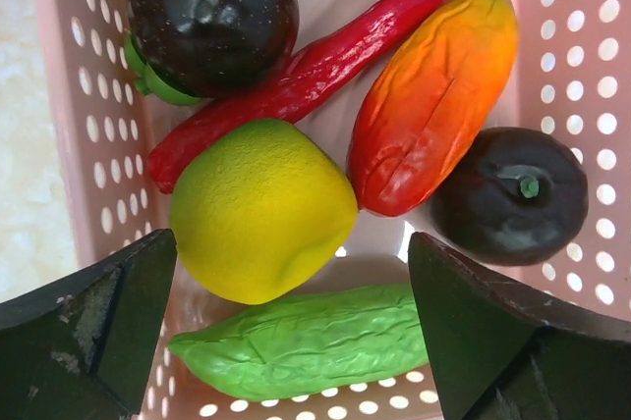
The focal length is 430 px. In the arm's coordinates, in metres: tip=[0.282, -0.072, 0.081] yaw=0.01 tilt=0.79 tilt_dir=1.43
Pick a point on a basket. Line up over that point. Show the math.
Basket: at (603, 76)
Spot straight below the gripper: (288, 243)
Gap right in the image ~ 0.132 m
Gap up in the image ~ 0.064 m
Image right, in the arm's axes = (cos(yaw), sin(yaw)) = (cos(0.01), sin(0.01)) = (1.000, 0.010)
Image up, in the arm's axes = (-sin(yaw), cos(yaw)) = (-0.010, 1.000)
Move = gap right * image right + gap up * image up = 0.132 * (1.000, 0.010) + 0.064 * (-0.010, 1.000) = (0.131, 0.065) m
New position = tip + move = (0.282, -0.072) + (0.131, 0.065) = (0.413, -0.007) m
Length of the move = sqrt(0.131**2 + 0.065**2) = 0.146 m
Already lined up (within 0.02 m)? 0.146 >= 0.02, so no
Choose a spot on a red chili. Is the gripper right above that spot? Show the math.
Red chili: at (331, 60)
Spot straight below the gripper: (288, 243)
Gap right in the image ~ 0.024 m
Gap up in the image ~ 0.071 m
Image right, in the arm's axes = (cos(yaw), sin(yaw)) = (cos(0.01), sin(0.01)) = (1.000, 0.010)
Image up, in the arm's axes = (-sin(yaw), cos(yaw)) = (-0.010, 1.000)
Move = gap right * image right + gap up * image up = 0.024 * (1.000, 0.010) + 0.071 * (-0.010, 1.000) = (0.023, 0.071) m
New position = tip + move = (0.282, -0.072) + (0.023, 0.071) = (0.305, -0.001) m
Length of the move = sqrt(0.023**2 + 0.071**2) = 0.075 m
Lined up (within 0.02 m)? 0.075 >= 0.02, so no
